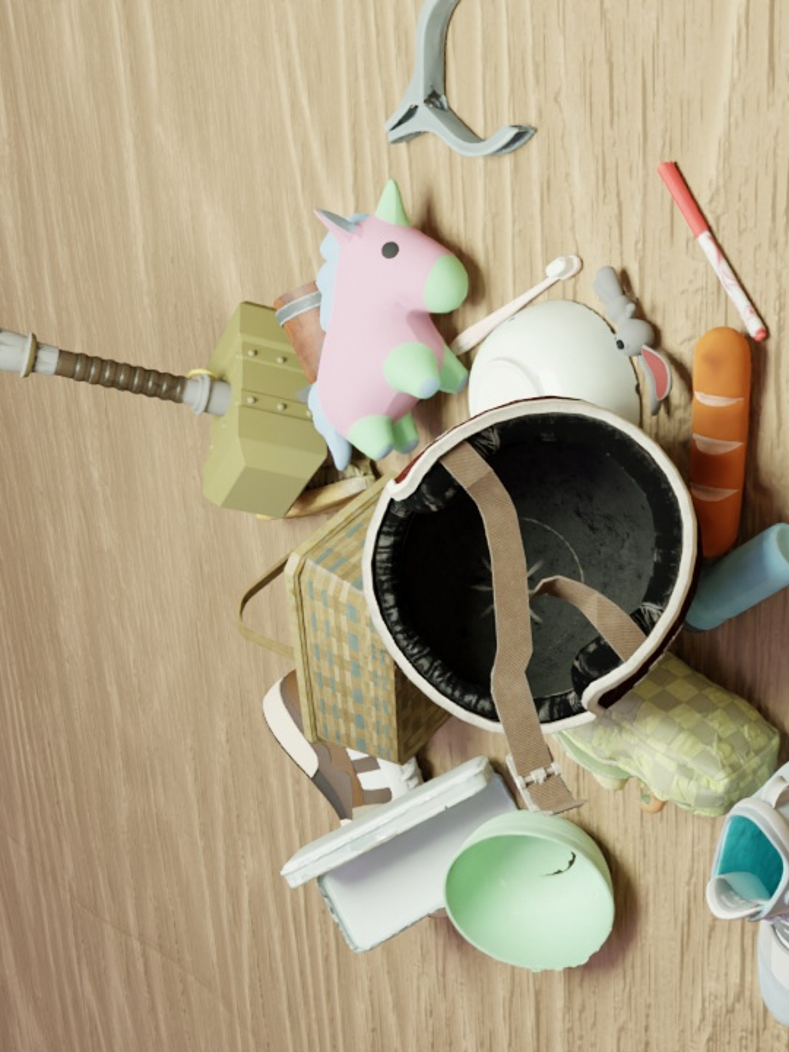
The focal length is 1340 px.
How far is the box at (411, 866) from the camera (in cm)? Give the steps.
Edge pixels: (289, 886), (494, 770)
Physical size parallel to the image plane ~ 21.4 cm
Size in pixels = sqrt((494 - 289)**2 + (886 - 770)**2) = 236 px
Depth = focal length * physical size / size in pixels = 1340 * 21.4 / 236 = 121.5 cm
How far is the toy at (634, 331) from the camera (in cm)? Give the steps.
Edge pixels: (603, 267), (666, 404)
Physical size parallel to the image plane ~ 11.0 cm
Size in pixels = sqrt((666 - 603)**2 + (404 - 267)**2) = 151 px
Depth = focal length * physical size / size in pixels = 1340 * 11.0 / 151 = 97.6 cm
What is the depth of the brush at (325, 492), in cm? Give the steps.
Edge pixels: (285, 518), (370, 461)
Physical size parallel to the image plane ~ 10.2 cm
Size in pixels = sqrt((370 - 285)**2 + (518 - 461)**2) = 102 px
Depth = focal length * physical size / size in pixels = 1340 * 10.2 / 102 = 134.0 cm
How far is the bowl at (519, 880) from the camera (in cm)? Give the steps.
Edge pixels: (444, 890), (614, 890)
Physical size parallel to the image plane ~ 14.9 cm
Size in pixels = 614 - 444 = 170 px
Depth = focal length * physical size / size in pixels = 1340 * 14.9 / 170 = 117.4 cm
